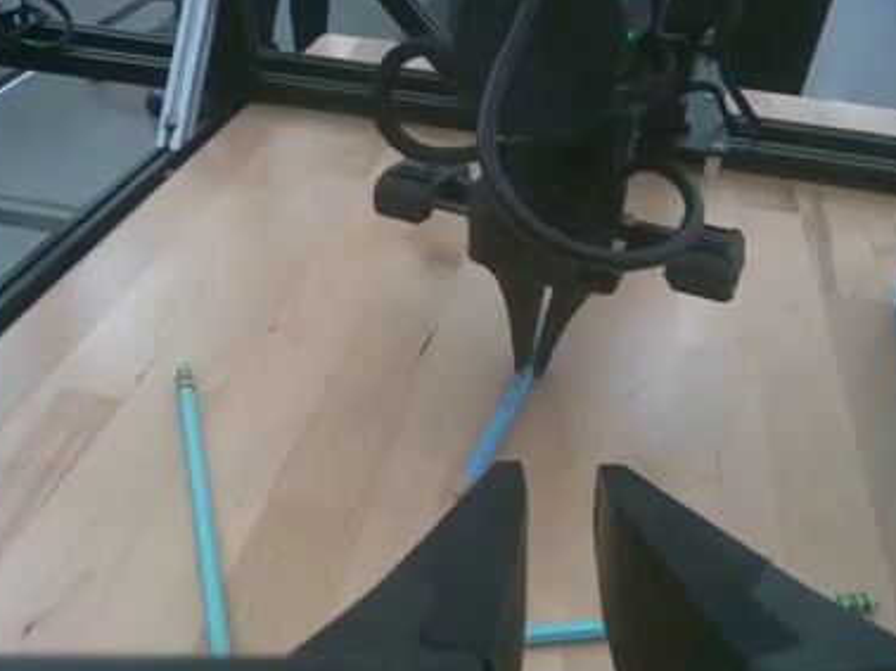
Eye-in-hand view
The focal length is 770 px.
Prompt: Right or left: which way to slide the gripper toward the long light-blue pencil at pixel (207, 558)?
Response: left

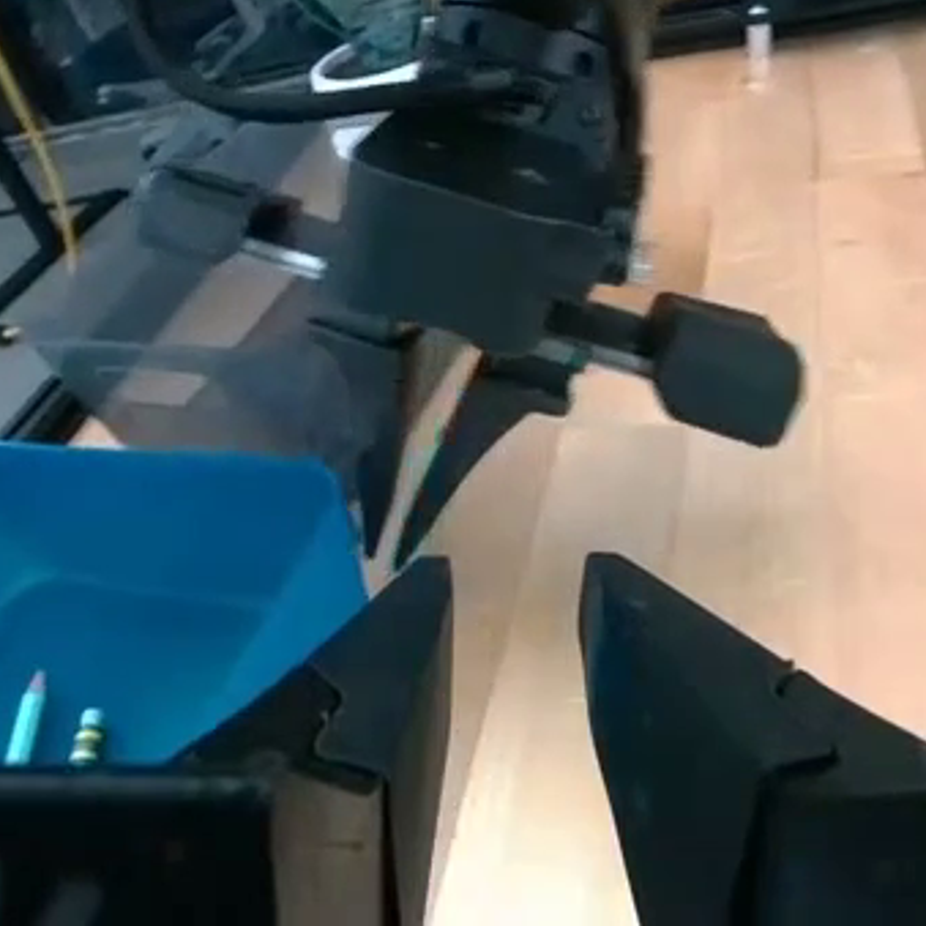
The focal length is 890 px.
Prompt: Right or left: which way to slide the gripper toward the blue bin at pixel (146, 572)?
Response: left

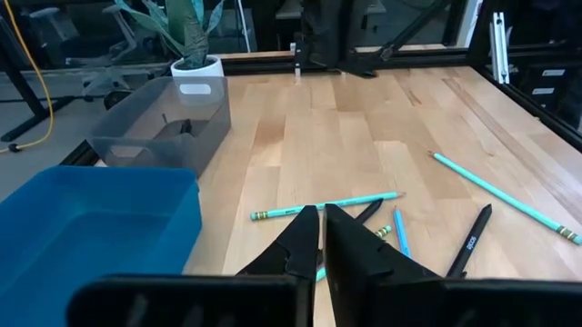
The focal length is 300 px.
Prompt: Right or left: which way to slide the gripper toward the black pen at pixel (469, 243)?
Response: right

